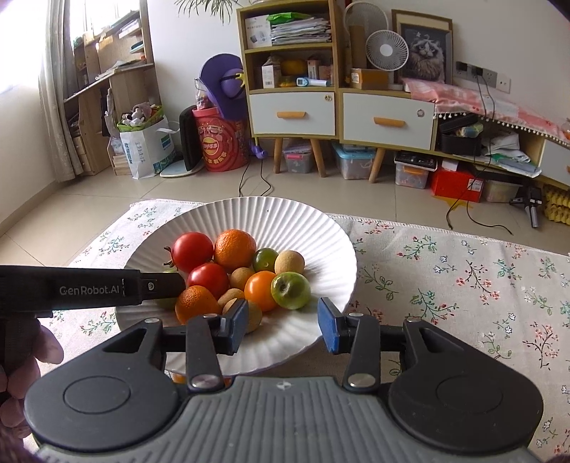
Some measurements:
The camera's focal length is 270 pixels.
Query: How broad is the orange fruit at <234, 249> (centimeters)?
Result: 3.5
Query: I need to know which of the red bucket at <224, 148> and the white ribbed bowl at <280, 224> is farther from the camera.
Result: red bucket
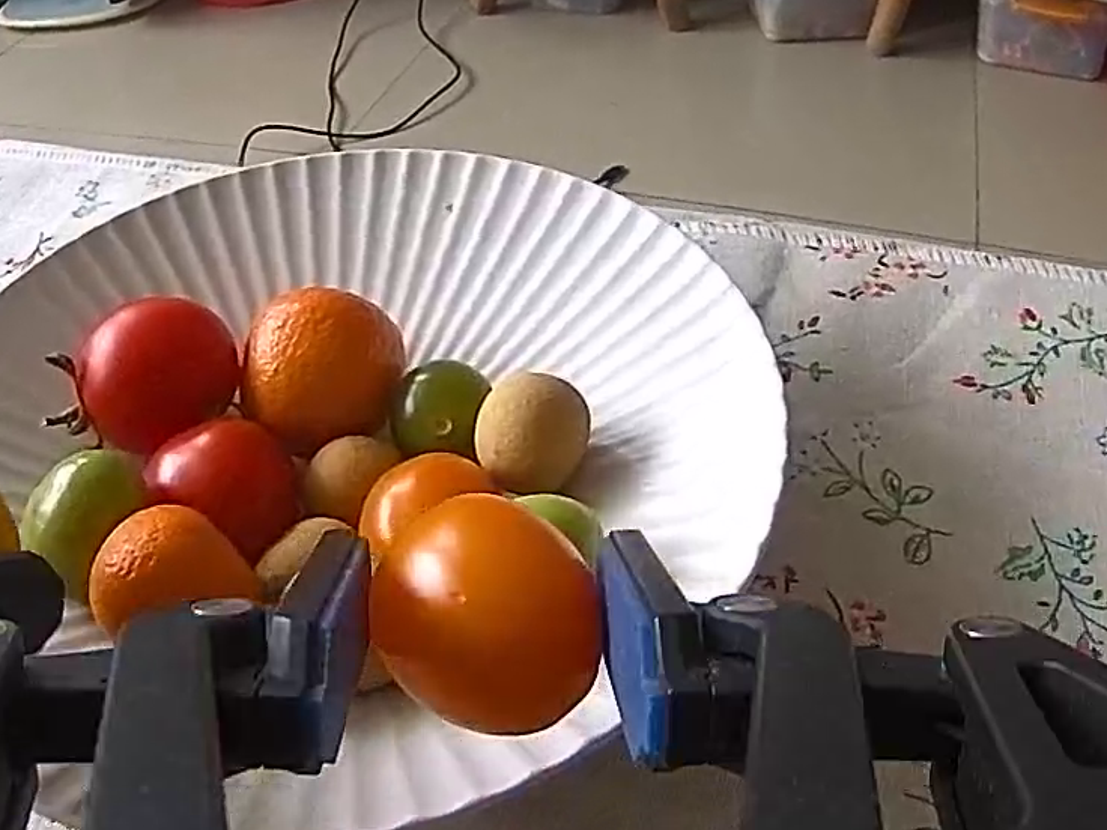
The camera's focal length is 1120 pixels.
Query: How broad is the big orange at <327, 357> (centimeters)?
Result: 3.6
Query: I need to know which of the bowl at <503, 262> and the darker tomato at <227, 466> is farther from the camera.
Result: bowl
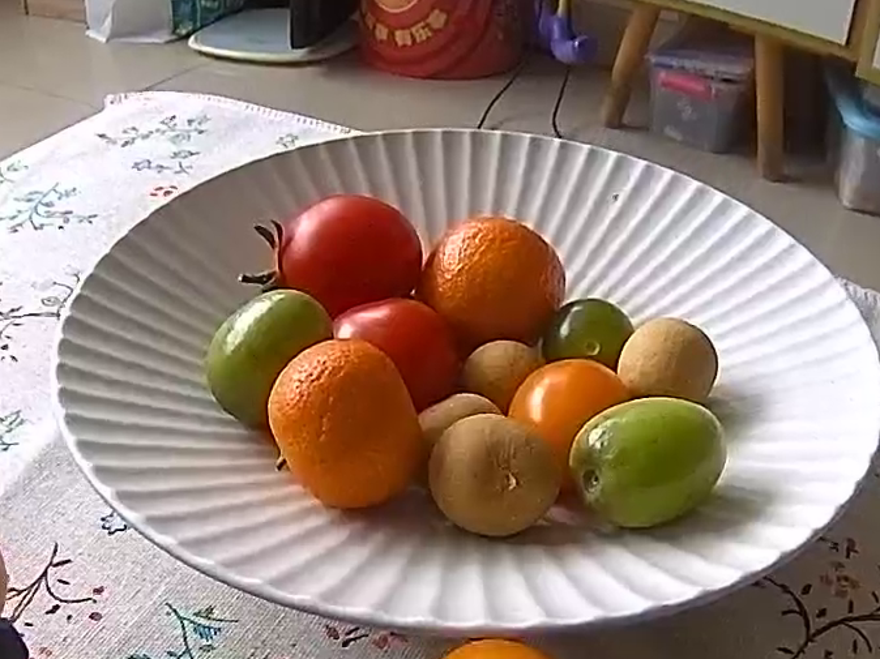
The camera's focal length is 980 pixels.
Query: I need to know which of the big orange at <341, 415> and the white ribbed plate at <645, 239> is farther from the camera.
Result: white ribbed plate
